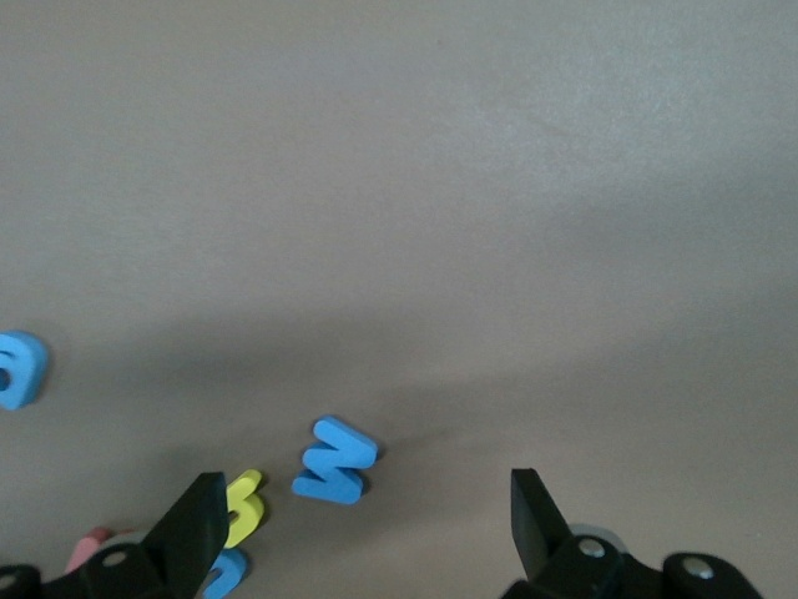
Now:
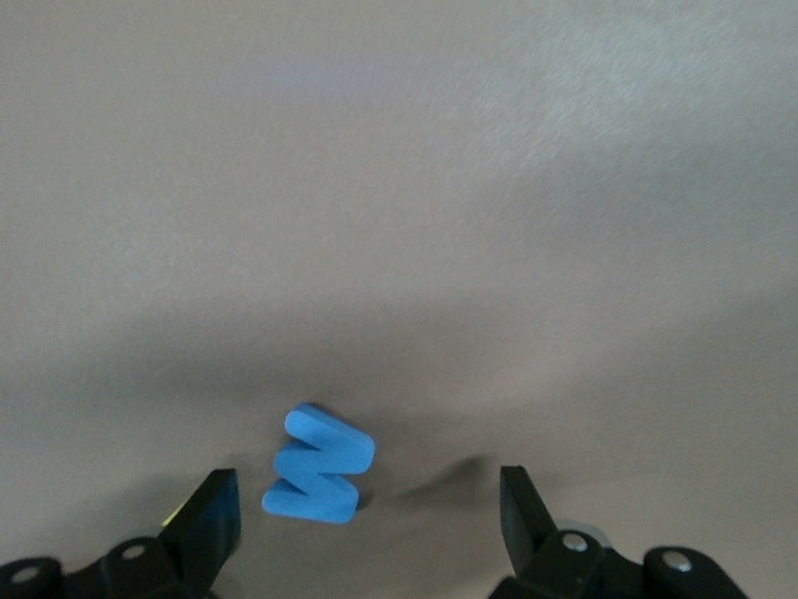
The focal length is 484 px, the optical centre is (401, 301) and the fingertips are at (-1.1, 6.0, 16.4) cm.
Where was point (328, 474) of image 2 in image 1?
[342, 468]
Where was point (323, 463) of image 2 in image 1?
[339, 460]
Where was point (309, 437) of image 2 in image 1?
[330, 440]
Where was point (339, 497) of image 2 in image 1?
[349, 485]
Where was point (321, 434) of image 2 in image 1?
[339, 439]
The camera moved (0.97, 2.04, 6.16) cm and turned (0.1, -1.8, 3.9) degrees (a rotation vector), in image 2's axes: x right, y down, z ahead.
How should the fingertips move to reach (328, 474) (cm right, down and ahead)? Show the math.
Match in image 1: (342, 468)
Lens distortion: small
Corrected for the turn = (342, 468) rotated by (-0.1, 1.8, -3.9) degrees = (369, 472)
Disparity in x = 369 - 328 = 41 px
Pixels from centre = 369 - 401 = -32 px
Depth = (focal length * move right - pixels from centre * move ahead) / disparity = (484 * 0.97 - (-32) * 6.16) / 41 = (469.48 - (-197.12)) / 41 = 666.6 / 41 = 16.3 cm
Right of the camera = (x - centre x) * depth / focal length = (328 - 401) * 16.3 / 484 = -2.5 cm
Down from the camera = (y - centre y) * depth / focal length = (474 - 301) * 16.3 / 484 = 5.8 cm
Offset = (right, down, depth) - fingertips = (-2.5, 5.8, 16.3) - (-1.1, 6.0, 16.4) = (-1.4, -0.2, -0.1) cm
Would the fingertips close on that exact spot? yes
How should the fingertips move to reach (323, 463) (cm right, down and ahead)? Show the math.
Match in image 1: (339, 460)
Lens distortion: small
Corrected for the turn = (339, 460) rotated by (-0.1, 1.8, -3.9) degrees = (365, 464)
Disparity in x = 365 - 323 = 42 px
Pixels from centre = 365 - 401 = -36 px
Depth = (focal length * move right - pixels from centre * move ahead) / disparity = (484 * 0.97 - (-36) * 6.16) / 42 = (469.48 - (-221.76)) / 42 = 691.24 / 42 = 16.5 cm
Right of the camera = (x - centre x) * depth / focal length = (323 - 401) * 16.5 / 484 = -2.7 cm
Down from the camera = (y - centre y) * depth / focal length = (463 - 301) * 16.5 / 484 = 5.5 cm
Offset = (right, down, depth) - fingertips = (-2.7, 5.5, 16.5) - (-1.1, 6.0, 16.4) = (-1.6, -0.5, 0.1) cm
Would the fingertips close on that exact spot? yes
